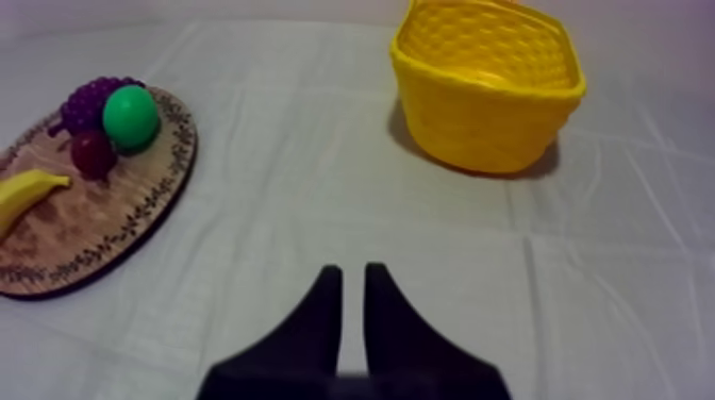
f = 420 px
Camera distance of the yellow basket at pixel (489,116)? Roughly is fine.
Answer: 33cm
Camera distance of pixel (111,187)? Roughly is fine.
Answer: 36cm
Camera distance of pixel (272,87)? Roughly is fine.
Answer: 47cm
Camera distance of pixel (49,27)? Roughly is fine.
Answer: 61cm
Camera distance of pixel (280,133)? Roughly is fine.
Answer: 42cm
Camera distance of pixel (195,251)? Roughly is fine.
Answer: 32cm
